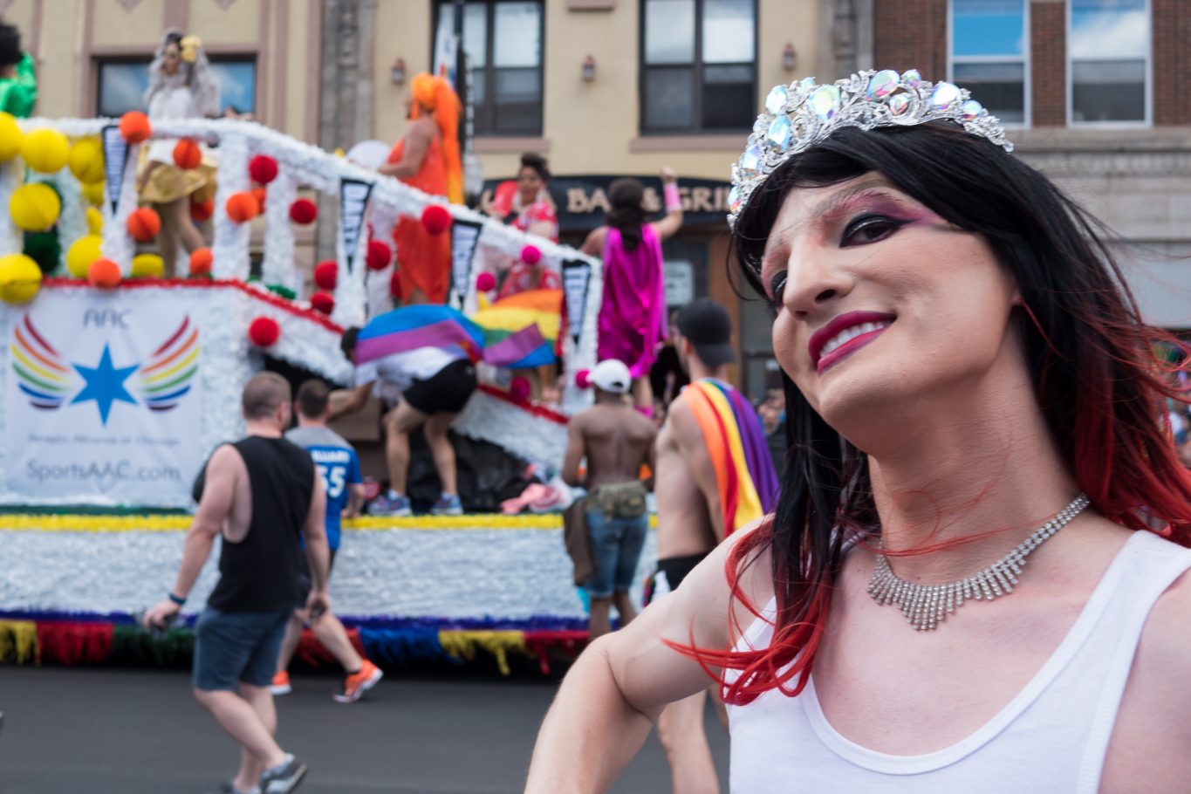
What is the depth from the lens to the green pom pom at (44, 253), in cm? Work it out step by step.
Opposite edges: (52, 227), (52, 273)
Physical size across the line of sight ≈ 31.7 cm
Size in the image = 273 - 227 = 46 px
Focal length ≈ 1280 px
Distance from the camera = focal length * physical size / size in the image = 1280 * 31.7 / 46 = 882.1 cm
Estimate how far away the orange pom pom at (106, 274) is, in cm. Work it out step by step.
Opposite edges: (87, 273), (122, 273)
Physical size across the line of sight ≈ 22.8 cm
Size in the image = 122 - 87 = 35 px
Distance from the camera = focal length * physical size / size in the image = 1280 * 22.8 / 35 = 833.8 cm
